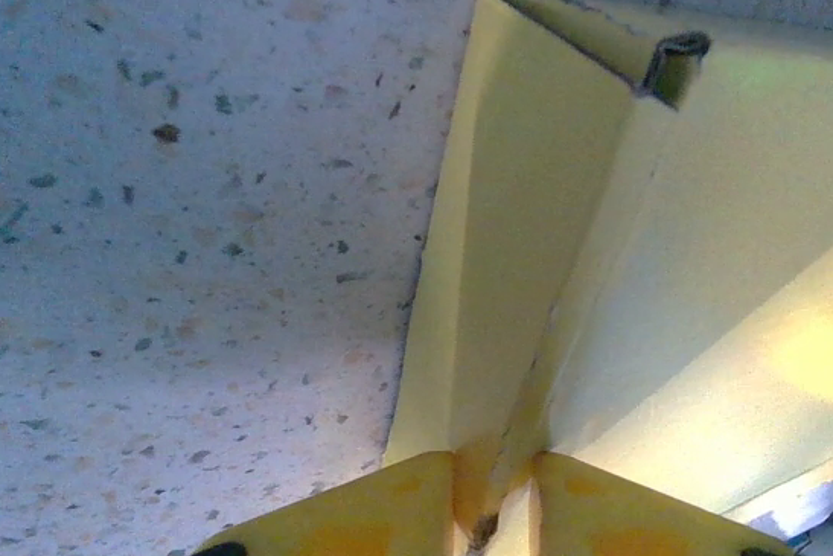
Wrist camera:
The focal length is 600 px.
Q1. distance left right from fingers to the paper box located at (x=727, y=299)? Tell me briefly.
A1. Approximately 3.7 centimeters right.

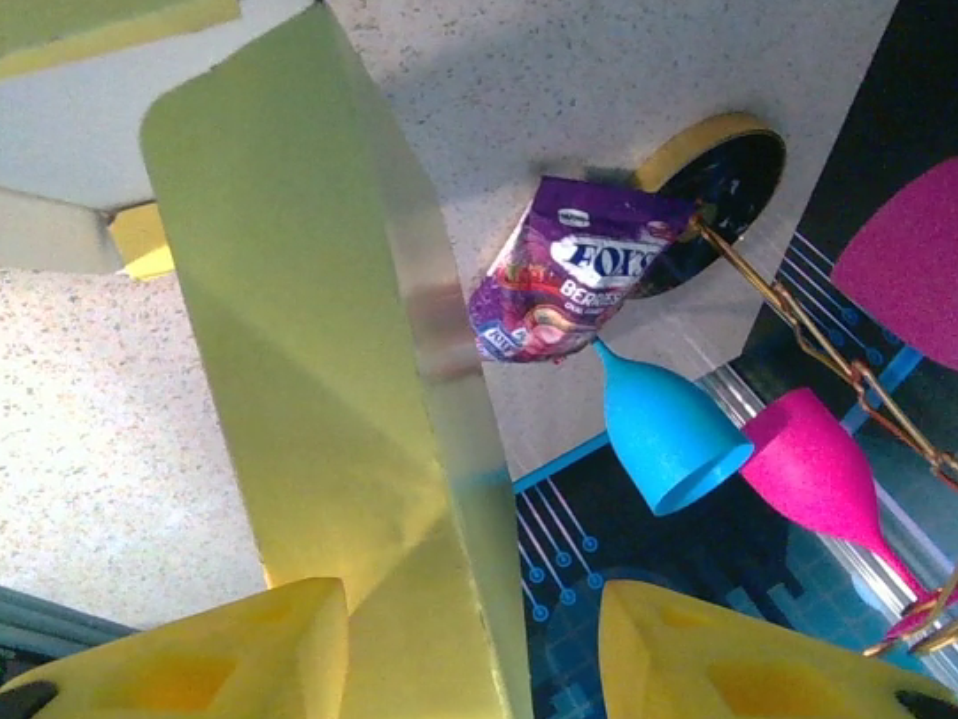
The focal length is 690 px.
Q2. distance left right from fingers to the purple snack packet located at (x=560, y=273)? Tell me briefly.
A2. Approximately 5.6 centimeters right.

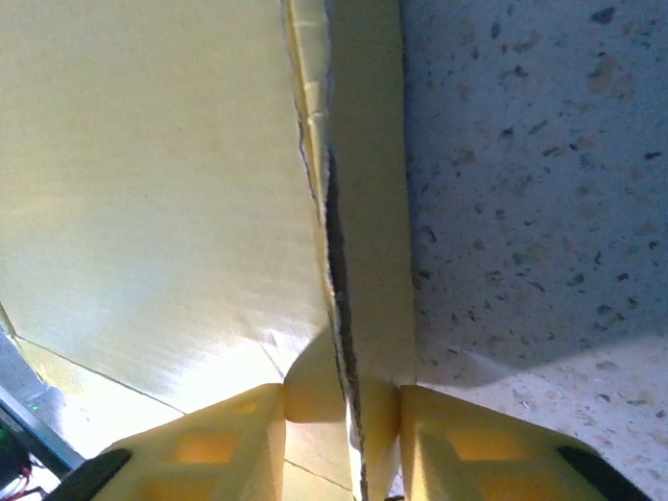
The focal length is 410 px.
Q3. distance left right from fingers to the paper box located at (x=158, y=188)? Tell me briefly.
A3. Approximately 4.4 centimeters left.

